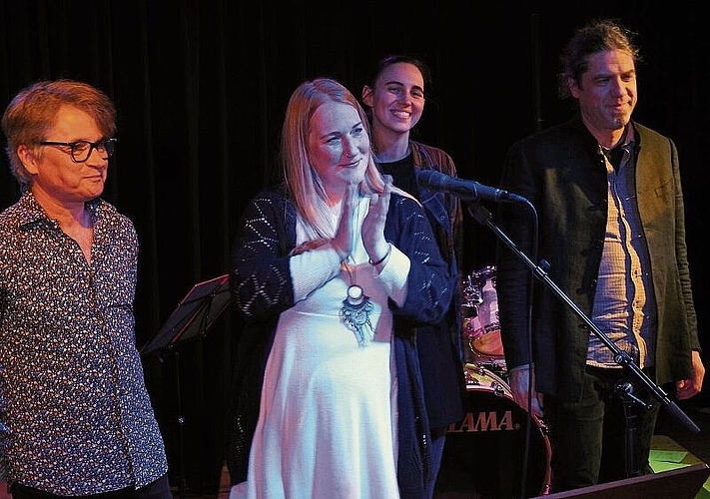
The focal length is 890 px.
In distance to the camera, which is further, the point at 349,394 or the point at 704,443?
the point at 704,443

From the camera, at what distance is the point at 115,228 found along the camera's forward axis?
7.01ft

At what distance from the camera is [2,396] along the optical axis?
77.2 inches

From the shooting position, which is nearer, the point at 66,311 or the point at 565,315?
the point at 66,311

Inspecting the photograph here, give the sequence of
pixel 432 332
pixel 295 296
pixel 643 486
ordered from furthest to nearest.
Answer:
pixel 432 332 → pixel 295 296 → pixel 643 486

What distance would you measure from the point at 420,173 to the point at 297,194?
0.32 meters

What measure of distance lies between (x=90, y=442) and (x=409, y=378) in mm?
732

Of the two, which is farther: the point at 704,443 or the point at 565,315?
the point at 704,443

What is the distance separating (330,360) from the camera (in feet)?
6.50

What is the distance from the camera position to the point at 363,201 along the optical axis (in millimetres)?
2031

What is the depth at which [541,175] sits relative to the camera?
2451mm

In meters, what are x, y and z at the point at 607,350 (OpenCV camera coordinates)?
(0.69, 0.28, 2.42)

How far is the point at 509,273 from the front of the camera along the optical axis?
8.14ft

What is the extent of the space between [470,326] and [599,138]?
127 centimetres

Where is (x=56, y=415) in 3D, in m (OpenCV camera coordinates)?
(-0.65, 0.36, 1.94)

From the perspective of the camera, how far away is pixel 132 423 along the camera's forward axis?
6.63ft

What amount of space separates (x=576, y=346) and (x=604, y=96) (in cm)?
70

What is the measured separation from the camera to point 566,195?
8.04ft

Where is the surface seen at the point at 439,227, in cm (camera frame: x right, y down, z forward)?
(24, -6, 250)

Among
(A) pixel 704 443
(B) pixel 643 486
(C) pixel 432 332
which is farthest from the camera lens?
(A) pixel 704 443

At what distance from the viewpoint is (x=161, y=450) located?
2113 millimetres

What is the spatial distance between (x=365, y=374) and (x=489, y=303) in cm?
168

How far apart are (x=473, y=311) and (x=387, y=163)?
4.22 ft
